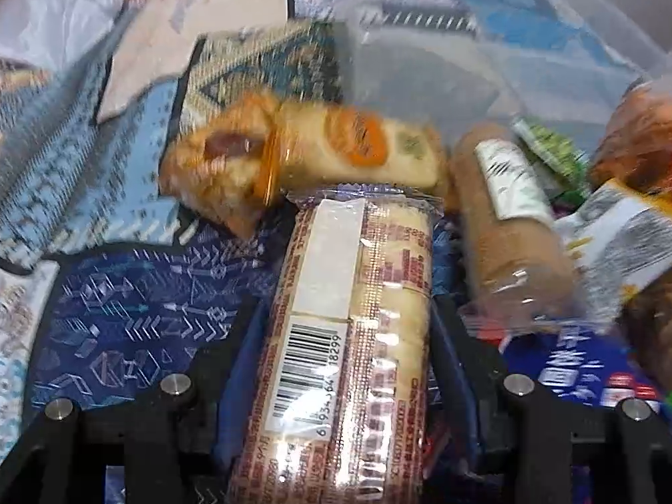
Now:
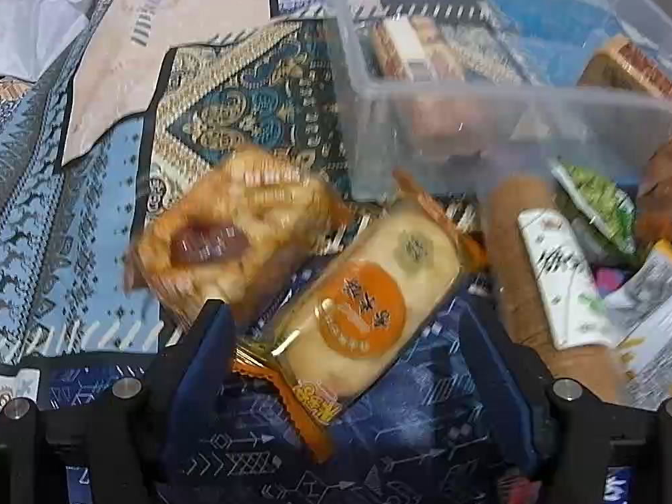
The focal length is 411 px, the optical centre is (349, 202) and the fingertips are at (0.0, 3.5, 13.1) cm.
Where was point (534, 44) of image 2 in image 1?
[515, 50]
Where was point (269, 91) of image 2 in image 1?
[284, 68]
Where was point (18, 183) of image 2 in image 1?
[53, 132]
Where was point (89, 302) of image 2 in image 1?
[115, 206]
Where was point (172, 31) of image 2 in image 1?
[203, 21]
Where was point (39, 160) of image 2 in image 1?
[75, 114]
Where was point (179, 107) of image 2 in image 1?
[208, 73]
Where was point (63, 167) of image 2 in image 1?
[97, 121]
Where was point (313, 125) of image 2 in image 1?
[319, 90]
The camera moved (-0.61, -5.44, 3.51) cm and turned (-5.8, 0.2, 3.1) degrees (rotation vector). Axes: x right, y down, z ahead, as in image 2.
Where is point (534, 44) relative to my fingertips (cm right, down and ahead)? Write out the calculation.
Same point in image 1: (515, 50)
Lens distortion: large, but it mostly cancels out here
Corrected for the turn = (515, 50) rotated by (5.8, -0.2, -3.1) degrees = (511, -8)
Shift in y = -8 - 44 = -52 px
Pixels from centre = -8 - 202 = -210 px
Depth = (focal length * move down - pixels from centre * move ahead) / shift = (411 * (-5.44) - (-210) * 3.51) / (-52) = (-2235.84 - (-737.1)) / (-52) = -1498.74 / (-52) = 28.8 cm
Right of the camera ≈ 14.9 cm
Down from the camera ≈ -12.7 cm
Offset = (right, down, depth) - fingertips = (14.9, -12.7, 28.8) - (0.0, 3.5, 13.1) = (14.9, -16.2, 15.7) cm
If I closed now, would that point be between the fingertips? no
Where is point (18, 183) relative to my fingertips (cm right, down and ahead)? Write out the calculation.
Same point in image 1: (53, 132)
Lens distortion: too large to triangulate
Depth ≈ 21.2 cm
Right of the camera ≈ -22.6 cm
Down from the camera ≈ -1.2 cm
Offset = (right, down, depth) - fingertips = (-22.6, -1.2, 21.2) - (0.0, 3.5, 13.1) = (-22.6, -4.7, 8.1) cm
If I closed now, would that point be between the fingertips? no
